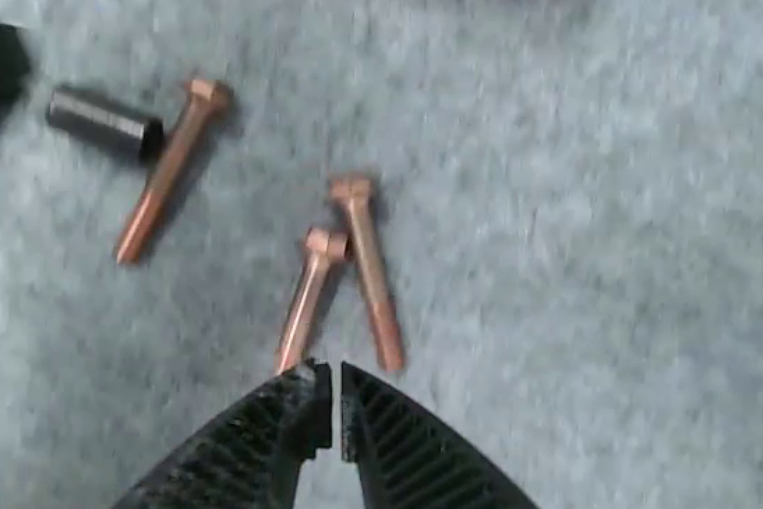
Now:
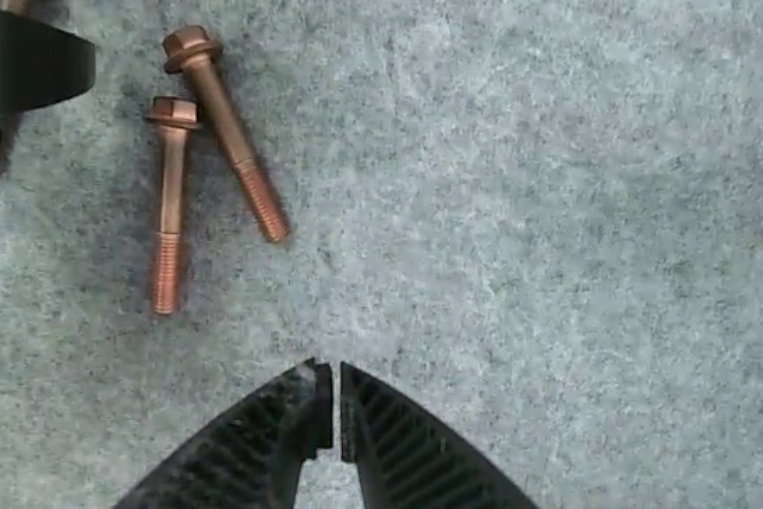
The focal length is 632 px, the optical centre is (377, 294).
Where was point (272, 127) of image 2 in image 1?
[409, 267]
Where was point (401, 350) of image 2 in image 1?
hidden
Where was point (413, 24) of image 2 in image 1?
[558, 199]
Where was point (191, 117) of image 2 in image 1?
[340, 248]
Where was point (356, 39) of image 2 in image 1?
[503, 202]
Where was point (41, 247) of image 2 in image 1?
[164, 335]
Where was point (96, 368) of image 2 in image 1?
hidden
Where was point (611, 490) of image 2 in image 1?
out of view
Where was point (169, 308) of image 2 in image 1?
hidden
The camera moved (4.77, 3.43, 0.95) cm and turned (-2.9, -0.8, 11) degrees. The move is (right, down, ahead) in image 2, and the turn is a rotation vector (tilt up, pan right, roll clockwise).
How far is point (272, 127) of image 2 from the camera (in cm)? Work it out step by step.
In image 1: (409, 267)
Lens distortion: small
With the camera's turn undone = (409, 267) rotated by (2.9, 0.8, -11) degrees = (409, 229)
Parallax in x = 409 − 272 = 137 px
Pixels from centre = 409 − 377 = 32 px
Depth = (focal length × move right − pixels from centre × move ahead) ÷ parallax = (632 × 4.77 − 32 × 0.95) ÷ 137 = (3014.64 − 30.4) ÷ 137 = 2984.24 ÷ 137 = 21.8 cm
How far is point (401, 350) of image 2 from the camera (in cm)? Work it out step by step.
In image 1: hidden, so can't triangulate
Estimated depth ≈ 23.5 cm
